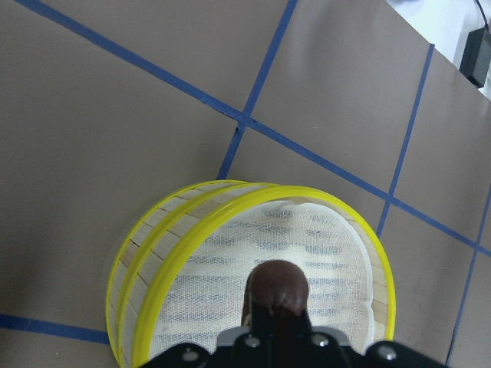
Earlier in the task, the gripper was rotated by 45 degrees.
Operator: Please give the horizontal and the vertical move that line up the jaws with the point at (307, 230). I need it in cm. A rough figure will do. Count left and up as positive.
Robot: [-4, 0]
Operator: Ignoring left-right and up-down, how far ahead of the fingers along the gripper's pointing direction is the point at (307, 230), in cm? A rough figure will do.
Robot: 15
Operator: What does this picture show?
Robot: It shows a gripper camera's view of a white, yellow-rimmed round object lying on a grey-brown surface with blue lines.
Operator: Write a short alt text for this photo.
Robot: A round white object with yellow edges on a grey-brown surface marked with blue lines, seen from above a black gripper.
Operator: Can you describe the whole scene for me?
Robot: A round white object with a ridged surface and yellow bands around its edges sits on a grey-brown surface crossed by blue lines. A dark reddish-brown rounded thing and black gripper parts with metal screws are at the bottom, in front of it. A white area and a small black object show in the top right corner.
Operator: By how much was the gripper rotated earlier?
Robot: The gripper was rotated by 45 degrees.
